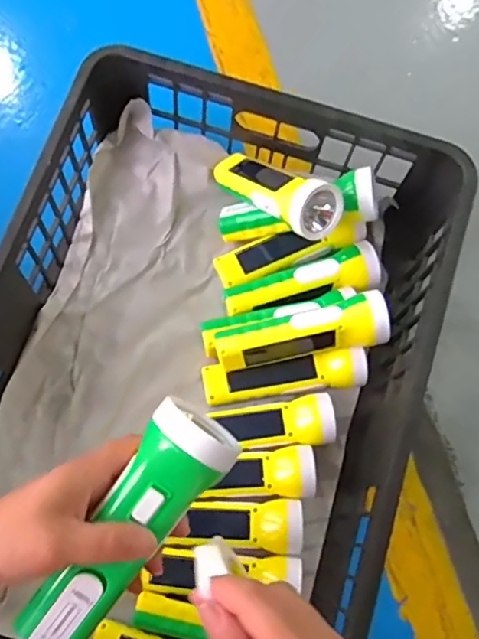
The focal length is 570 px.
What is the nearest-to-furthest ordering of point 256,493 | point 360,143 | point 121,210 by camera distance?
point 256,493 < point 360,143 < point 121,210

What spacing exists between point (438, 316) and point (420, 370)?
0.176ft

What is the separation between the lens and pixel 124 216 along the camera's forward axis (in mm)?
678

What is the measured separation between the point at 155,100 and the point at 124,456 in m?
0.467

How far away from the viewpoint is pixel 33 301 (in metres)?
0.599

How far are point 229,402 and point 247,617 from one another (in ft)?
1.095

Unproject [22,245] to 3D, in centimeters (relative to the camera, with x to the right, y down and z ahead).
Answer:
(-20.4, -6.9, 53.5)

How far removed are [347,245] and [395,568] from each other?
34.9 centimetres

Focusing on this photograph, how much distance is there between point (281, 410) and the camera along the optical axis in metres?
0.576

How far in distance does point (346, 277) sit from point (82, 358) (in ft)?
0.978

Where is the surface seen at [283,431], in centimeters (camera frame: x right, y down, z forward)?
(4.4, 11.4, 56.8)

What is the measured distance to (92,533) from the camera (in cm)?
28.4

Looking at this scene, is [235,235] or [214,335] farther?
[235,235]

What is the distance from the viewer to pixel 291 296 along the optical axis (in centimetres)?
63.5

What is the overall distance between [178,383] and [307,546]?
0.724 feet

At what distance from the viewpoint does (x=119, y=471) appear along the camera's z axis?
0.315 meters

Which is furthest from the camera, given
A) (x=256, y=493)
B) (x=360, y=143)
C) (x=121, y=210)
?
(x=121, y=210)

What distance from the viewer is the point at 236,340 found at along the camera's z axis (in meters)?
0.564

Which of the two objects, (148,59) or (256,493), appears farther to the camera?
(148,59)

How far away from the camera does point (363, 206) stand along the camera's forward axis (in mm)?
611

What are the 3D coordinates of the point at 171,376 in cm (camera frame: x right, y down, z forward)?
(-7.5, 6.3, 62.2)

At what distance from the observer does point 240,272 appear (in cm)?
63.4

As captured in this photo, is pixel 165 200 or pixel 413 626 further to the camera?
pixel 165 200
